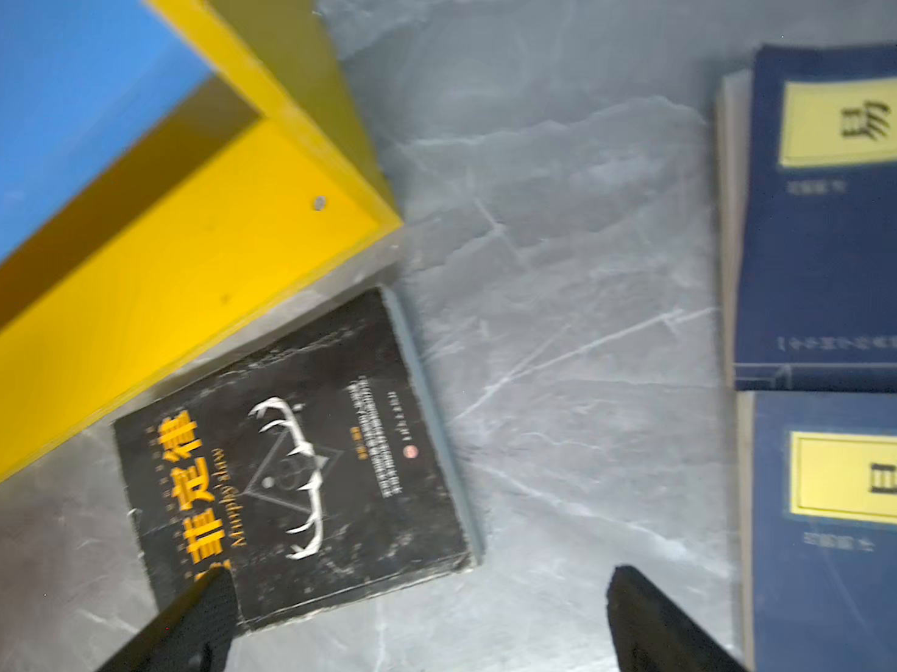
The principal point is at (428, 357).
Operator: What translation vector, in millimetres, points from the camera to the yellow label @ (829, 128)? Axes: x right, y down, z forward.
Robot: (168, -87, 168)
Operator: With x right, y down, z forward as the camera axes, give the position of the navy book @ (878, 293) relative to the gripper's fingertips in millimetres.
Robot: (181, -73, 66)
